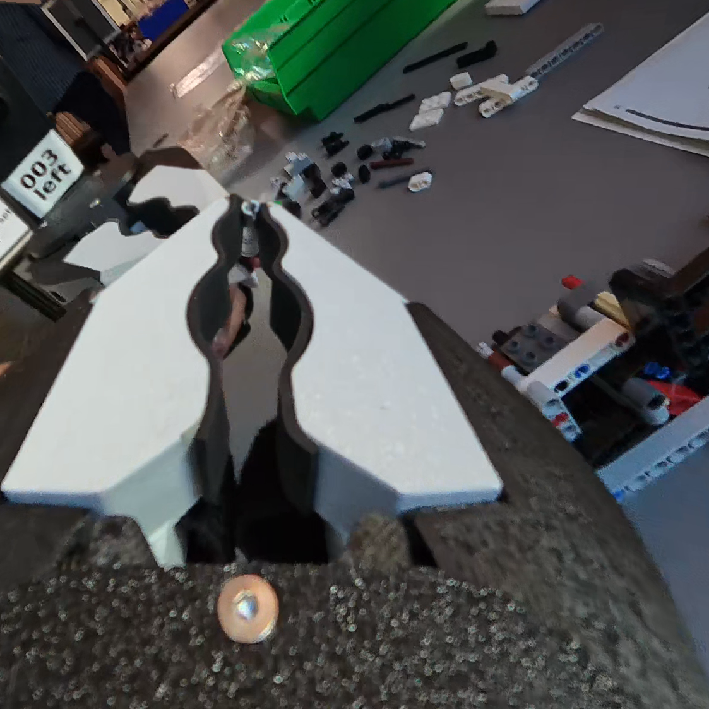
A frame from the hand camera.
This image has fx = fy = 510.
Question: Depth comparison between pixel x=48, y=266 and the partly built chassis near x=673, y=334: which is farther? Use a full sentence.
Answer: Comparing the partly built chassis near x=673, y=334 and pixel x=48, y=266, the more distant object is pixel x=48, y=266.

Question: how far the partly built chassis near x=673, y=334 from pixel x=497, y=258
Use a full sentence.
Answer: As the crow flies, the partly built chassis near x=673, y=334 to pixel x=497, y=258 is 5.3 in.

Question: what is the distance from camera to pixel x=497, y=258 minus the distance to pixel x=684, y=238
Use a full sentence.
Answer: Compared with pixel x=684, y=238, pixel x=497, y=258 is farther from the lens by 1.8 in.

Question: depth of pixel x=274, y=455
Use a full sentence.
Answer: From the viewpoint of this photo, pixel x=274, y=455 is 10.9 in away.

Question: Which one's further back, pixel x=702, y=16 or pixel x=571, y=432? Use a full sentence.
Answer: Ranking pixel x=702, y=16 and pixel x=571, y=432 by depth, the farther comes out as pixel x=702, y=16.

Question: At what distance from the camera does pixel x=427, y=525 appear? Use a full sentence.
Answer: The distance between the lens and pixel x=427, y=525 is 2.7 in.

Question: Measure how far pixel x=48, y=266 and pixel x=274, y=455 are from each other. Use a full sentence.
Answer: The vector from pixel x=48, y=266 to pixel x=274, y=455 has a length of 5.8 in.

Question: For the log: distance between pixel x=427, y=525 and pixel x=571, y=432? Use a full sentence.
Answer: The estimated distance from pixel x=571, y=432 to pixel x=427, y=525 is 5.3 in.

